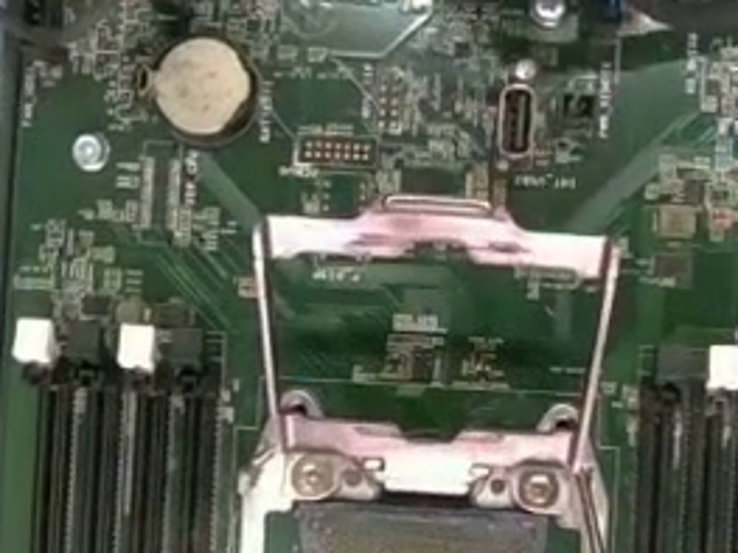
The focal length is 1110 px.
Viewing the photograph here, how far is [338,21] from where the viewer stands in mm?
240

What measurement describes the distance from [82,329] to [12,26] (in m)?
0.060

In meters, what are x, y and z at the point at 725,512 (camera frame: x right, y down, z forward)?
(0.074, 0.049, 0.224)

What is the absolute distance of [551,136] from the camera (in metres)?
0.234

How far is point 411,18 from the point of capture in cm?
23.9

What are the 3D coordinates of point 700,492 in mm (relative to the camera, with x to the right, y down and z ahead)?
(68, 45, 223)

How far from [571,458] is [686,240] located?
5.2cm

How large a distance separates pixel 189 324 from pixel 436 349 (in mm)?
52

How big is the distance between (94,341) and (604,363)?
104 millimetres

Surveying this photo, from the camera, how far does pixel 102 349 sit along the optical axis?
8.81 inches

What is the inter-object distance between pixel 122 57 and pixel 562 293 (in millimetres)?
106

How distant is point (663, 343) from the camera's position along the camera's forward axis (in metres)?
0.211

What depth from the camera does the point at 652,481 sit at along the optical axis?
8.87 inches

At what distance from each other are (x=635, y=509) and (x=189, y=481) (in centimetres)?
9.3

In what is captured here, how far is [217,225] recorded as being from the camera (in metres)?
0.239

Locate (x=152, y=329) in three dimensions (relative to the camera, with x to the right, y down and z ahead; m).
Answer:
(-0.042, 0.011, 0.220)

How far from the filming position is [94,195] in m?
0.242

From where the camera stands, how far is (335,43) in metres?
0.240
